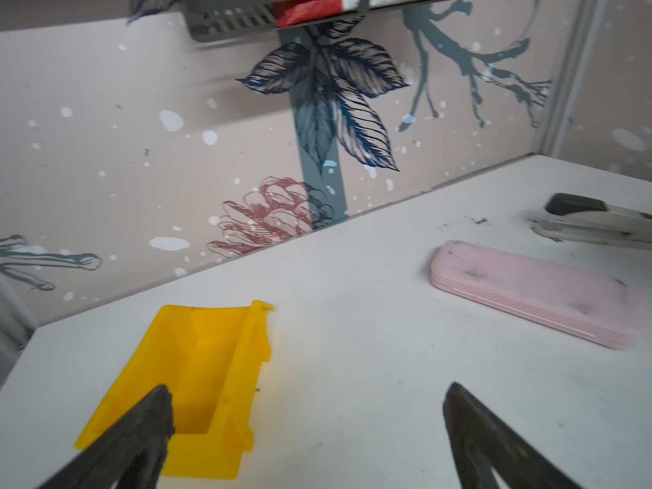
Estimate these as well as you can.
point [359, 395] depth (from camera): 30 cm.
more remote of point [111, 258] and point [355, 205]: Point [355, 205].
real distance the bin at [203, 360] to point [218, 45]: 43 cm.
